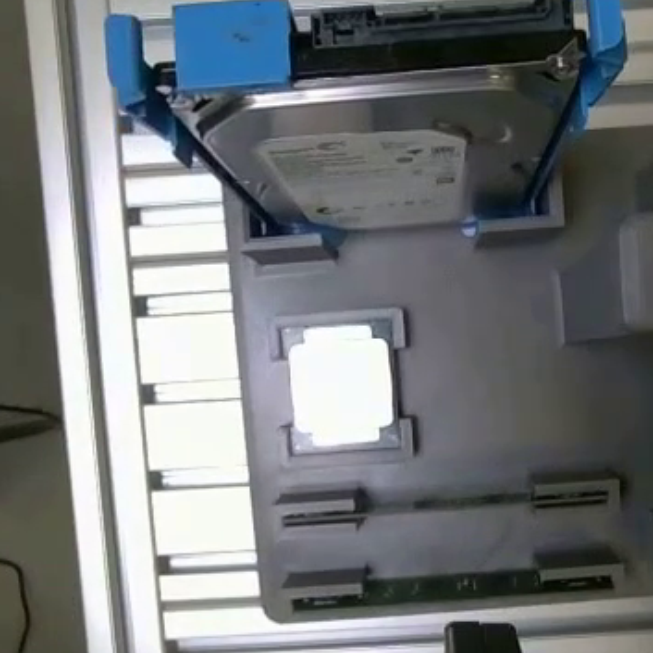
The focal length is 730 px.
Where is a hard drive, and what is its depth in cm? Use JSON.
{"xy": [376, 117], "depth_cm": 18.5}
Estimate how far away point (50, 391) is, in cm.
115.7
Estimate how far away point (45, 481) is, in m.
1.20
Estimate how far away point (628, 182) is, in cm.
31.4
